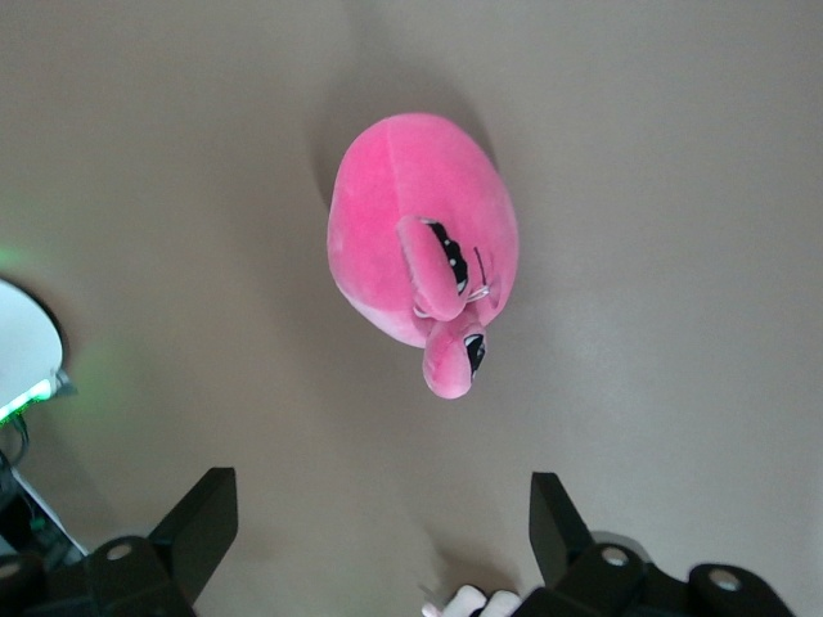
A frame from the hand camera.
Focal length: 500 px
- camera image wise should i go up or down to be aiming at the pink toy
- Camera frame says up.
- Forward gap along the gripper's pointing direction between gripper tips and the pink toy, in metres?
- About 0.127 m, forward only.
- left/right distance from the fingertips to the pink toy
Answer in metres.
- From here, 0.016 m to the right.
